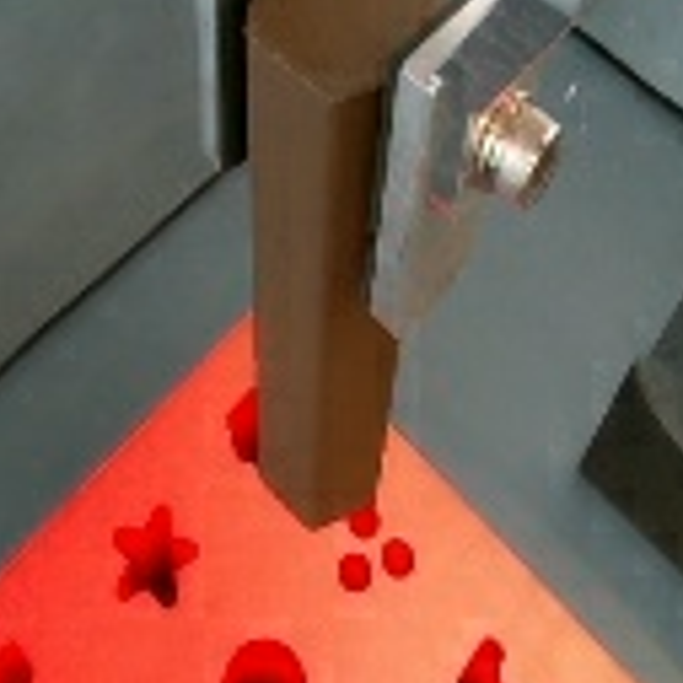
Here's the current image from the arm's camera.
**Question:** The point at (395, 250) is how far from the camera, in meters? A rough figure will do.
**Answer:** 0.13m.

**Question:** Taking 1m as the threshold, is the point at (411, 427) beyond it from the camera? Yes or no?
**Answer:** No.

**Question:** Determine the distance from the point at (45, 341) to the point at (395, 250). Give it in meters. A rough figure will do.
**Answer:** 0.37m.

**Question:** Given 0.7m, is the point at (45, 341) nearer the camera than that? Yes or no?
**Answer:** Yes.

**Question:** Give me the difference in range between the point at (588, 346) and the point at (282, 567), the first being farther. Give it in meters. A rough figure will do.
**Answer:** 0.14m.

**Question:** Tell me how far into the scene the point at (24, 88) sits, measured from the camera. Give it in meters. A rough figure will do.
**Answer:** 0.44m.

